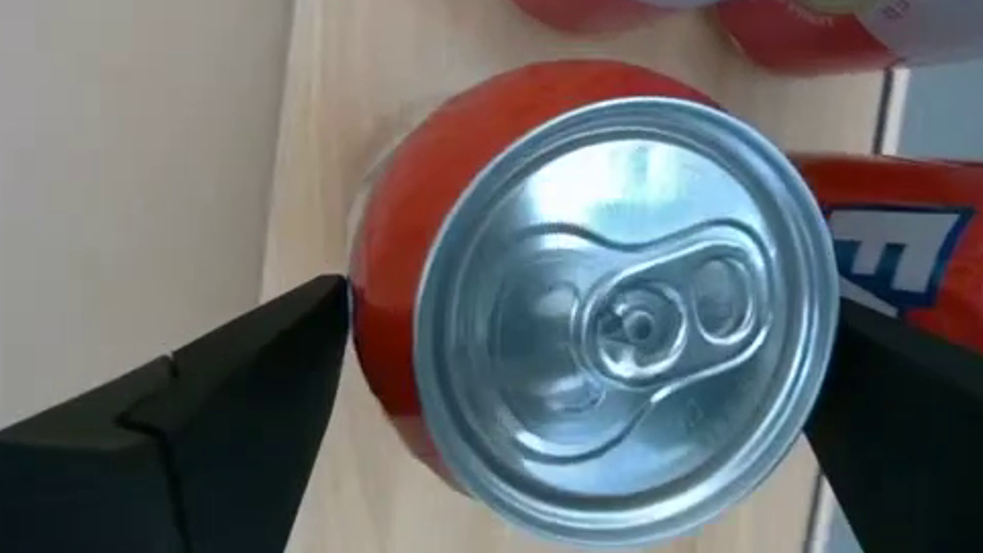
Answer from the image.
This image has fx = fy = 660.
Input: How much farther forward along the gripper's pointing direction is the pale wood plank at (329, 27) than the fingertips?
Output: 9.5 centimetres.
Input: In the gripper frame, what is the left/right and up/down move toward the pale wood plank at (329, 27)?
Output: Left 5.9 centimetres, up 3.4 centimetres.
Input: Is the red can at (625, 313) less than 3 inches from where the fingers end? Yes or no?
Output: Yes.
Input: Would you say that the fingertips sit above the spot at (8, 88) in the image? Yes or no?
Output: No.
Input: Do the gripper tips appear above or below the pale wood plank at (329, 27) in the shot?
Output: Below.
